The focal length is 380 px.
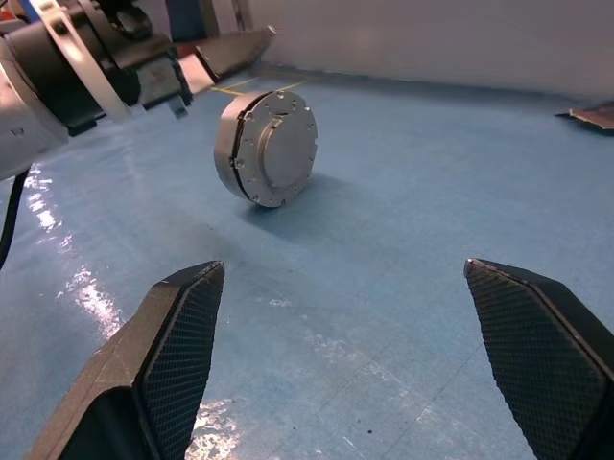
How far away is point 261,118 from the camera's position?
0.292m

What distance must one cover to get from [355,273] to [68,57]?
8.08 inches

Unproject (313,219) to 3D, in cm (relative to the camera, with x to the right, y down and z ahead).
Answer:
(0.9, -0.9, 32.4)

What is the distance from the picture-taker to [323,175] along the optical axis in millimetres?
388

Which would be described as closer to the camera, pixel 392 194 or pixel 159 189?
pixel 392 194

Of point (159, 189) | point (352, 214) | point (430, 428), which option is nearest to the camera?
point (430, 428)

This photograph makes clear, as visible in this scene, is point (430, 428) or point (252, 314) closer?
point (430, 428)

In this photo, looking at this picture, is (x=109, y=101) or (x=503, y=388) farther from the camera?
(x=109, y=101)

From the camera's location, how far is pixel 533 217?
279 mm

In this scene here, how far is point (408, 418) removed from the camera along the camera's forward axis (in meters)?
0.178

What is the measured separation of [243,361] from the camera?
218mm

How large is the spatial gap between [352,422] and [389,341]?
0.050 m

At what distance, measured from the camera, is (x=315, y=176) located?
0.388 metres

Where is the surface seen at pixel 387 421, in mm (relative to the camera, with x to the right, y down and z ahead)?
(40, 90, 178)

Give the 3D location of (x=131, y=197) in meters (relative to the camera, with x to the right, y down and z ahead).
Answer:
(-0.191, -0.037, 0.424)

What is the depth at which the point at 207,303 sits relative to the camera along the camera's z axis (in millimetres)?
91

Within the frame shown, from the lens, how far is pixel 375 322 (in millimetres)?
224

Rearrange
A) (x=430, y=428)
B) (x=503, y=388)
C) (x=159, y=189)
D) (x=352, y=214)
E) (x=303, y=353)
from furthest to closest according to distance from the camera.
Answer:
(x=159, y=189) > (x=352, y=214) > (x=303, y=353) > (x=430, y=428) > (x=503, y=388)

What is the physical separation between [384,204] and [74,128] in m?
0.234

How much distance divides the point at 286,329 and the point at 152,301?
0.161m

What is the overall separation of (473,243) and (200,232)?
0.724 ft

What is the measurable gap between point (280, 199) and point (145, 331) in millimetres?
273

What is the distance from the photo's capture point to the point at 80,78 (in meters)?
0.187
